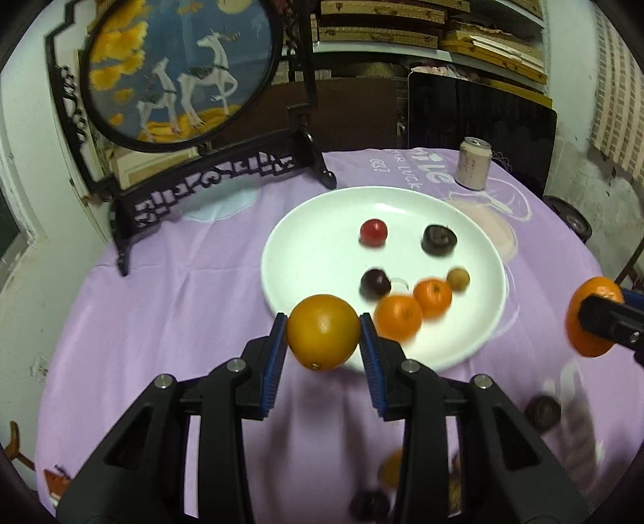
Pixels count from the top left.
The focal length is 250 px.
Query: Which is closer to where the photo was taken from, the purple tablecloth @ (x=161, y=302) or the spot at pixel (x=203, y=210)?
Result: The purple tablecloth @ (x=161, y=302)
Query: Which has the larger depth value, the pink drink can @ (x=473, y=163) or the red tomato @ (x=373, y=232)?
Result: The pink drink can
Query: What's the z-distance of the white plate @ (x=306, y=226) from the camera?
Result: Approx. 298 mm
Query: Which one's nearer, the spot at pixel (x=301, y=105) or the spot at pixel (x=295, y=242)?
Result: The spot at pixel (x=295, y=242)
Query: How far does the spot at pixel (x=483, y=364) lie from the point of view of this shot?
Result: Approx. 174 mm
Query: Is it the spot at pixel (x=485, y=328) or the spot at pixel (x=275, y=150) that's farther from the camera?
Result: The spot at pixel (x=275, y=150)
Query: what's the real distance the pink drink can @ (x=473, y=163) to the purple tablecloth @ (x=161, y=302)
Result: Approx. 524 mm
